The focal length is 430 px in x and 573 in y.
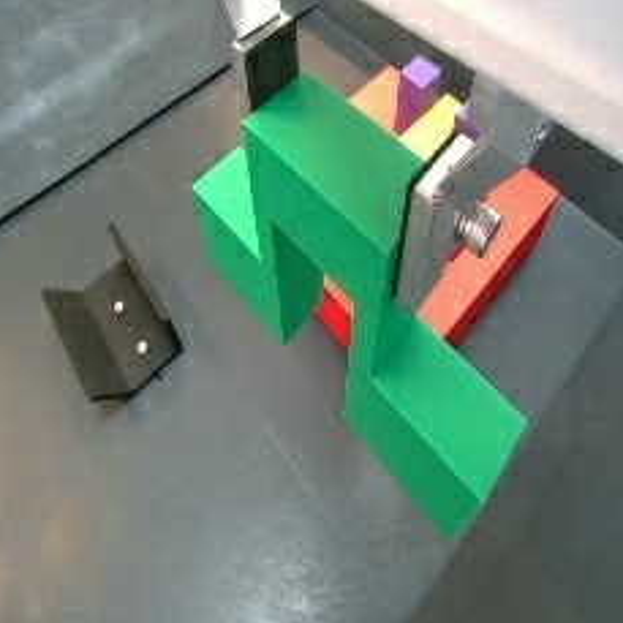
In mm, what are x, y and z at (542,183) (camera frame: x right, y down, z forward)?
(235, -98, 425)

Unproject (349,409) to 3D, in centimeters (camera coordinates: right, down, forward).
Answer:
(1.7, 3.3, 19.4)

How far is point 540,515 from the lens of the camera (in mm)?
309

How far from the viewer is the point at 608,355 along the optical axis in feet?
1.243

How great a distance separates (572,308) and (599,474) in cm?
16.5

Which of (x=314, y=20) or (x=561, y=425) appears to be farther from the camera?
(x=314, y=20)

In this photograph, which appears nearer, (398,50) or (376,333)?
(376,333)

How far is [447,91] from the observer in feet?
1.800

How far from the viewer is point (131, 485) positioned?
0.379 metres

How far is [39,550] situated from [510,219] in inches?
18.87

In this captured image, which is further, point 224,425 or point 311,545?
point 224,425

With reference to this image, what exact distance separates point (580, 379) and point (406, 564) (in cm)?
20.1

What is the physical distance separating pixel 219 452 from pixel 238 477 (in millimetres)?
26

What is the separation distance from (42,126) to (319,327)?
40.4 cm

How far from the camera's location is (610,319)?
411 mm

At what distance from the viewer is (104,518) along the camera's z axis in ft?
1.208

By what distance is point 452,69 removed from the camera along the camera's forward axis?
0.530m

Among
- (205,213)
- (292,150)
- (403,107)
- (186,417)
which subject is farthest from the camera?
(403,107)

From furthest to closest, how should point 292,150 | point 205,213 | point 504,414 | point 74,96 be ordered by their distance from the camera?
1. point 74,96
2. point 205,213
3. point 504,414
4. point 292,150

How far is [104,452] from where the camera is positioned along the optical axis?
15.44 inches

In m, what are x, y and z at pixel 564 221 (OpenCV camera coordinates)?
(0.287, -0.076, 0.473)

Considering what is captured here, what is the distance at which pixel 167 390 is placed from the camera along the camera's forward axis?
41.5 cm

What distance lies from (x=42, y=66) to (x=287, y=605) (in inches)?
21.46
